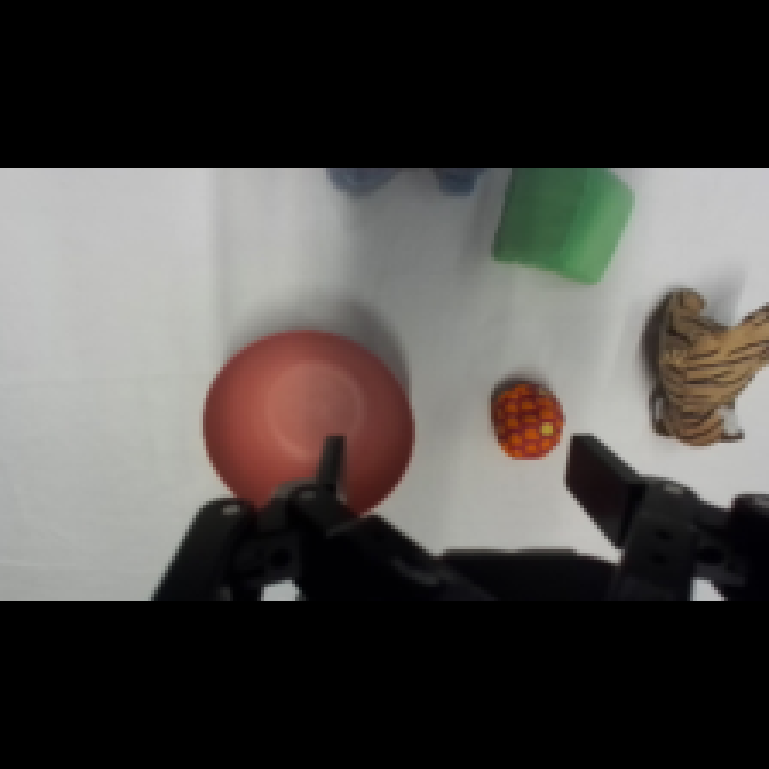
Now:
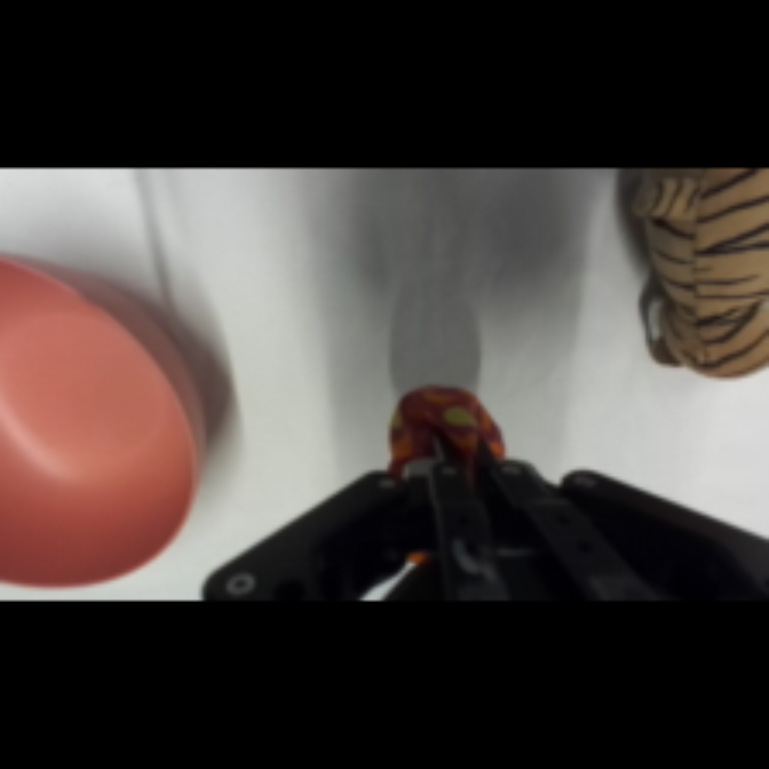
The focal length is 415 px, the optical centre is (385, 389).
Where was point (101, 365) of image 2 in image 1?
[336, 394]
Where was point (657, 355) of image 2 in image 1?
[657, 429]
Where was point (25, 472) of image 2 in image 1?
[271, 453]
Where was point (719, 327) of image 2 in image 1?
[692, 419]
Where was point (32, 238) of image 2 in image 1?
[325, 321]
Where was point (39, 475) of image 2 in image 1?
[278, 456]
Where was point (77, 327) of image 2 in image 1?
[331, 371]
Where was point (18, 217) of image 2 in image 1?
[322, 309]
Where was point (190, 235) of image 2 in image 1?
[413, 330]
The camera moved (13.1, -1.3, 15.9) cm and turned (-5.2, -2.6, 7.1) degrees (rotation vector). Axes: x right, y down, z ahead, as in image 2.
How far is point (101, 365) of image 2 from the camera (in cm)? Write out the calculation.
Same point in image 1: (336, 394)
Lens distortion: small
Without the rotation = (336, 394) rotated by (5.2, 2.6, -7.1) degrees = (354, 361)
Parallax in x = 354 - 101 = 253 px
Pixels from centre = 354 - 385 = -31 px
Depth = (focal length * move right - pixels from centre * move ahead) / parallax = (415 * 13.1 - (-31) * 15.9) / 253 = (5436.5 - (-492.9)) / 253 = 5929.4 / 253 = 23.4 cm
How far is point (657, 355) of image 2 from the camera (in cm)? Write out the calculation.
Same point in image 1: (657, 429)
Lens distortion: small
Without the rotation = (657, 429) rotated by (5.2, 2.6, -7.1) degrees = (685, 356)
Parallax in x = 685 - 657 = 28 px
Pixels from centre = 685 - 385 = 300 px
Depth = (focal length * move right - pixels from centre * move ahead) / parallax = (415 * 13.1 - 300 * 15.9) / 28 = (5436.5 - 4770) / 28 = 666.5 / 28 = 23.8 cm
